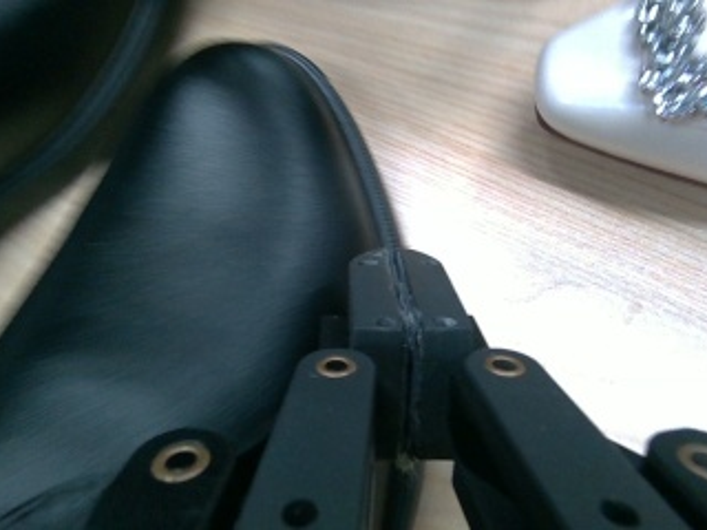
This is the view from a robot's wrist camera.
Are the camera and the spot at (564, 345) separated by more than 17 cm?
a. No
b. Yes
a
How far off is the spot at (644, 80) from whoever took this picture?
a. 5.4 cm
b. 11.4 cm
b
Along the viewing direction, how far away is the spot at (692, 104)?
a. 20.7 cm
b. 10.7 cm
b
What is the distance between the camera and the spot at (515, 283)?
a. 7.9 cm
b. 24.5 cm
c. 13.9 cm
c
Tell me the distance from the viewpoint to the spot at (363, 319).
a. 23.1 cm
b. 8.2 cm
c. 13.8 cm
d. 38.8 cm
b
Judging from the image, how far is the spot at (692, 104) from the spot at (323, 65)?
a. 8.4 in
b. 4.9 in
b
